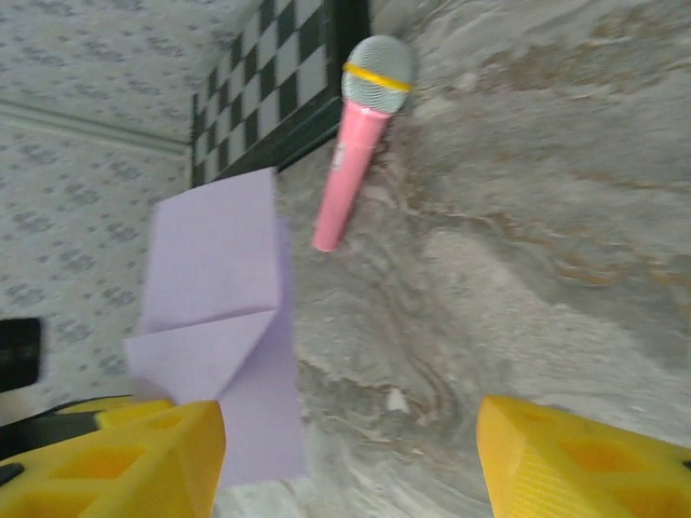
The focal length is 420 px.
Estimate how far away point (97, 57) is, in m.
0.58
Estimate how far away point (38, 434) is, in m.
0.22
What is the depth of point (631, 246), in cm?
20.2
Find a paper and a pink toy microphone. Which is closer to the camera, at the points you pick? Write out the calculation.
Paper: pixel (214, 340), depth ≈ 24.9 cm
Pink toy microphone: pixel (378, 76), depth ≈ 29.8 cm
Depths: 24.9 < 29.8
Closer: paper
